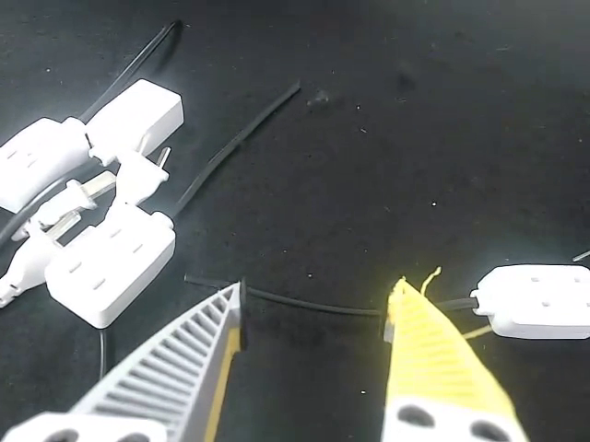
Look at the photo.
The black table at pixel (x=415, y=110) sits 272 mm from the camera.
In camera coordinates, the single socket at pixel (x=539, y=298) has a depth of 183 mm.
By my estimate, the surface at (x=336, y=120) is 262 mm from the camera.
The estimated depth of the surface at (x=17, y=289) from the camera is 178 mm.
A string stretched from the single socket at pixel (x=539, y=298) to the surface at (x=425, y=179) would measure 87 mm.
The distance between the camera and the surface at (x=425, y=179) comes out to 241 mm.
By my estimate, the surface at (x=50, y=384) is 167 mm from the camera.
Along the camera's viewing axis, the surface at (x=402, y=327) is 105 mm out.
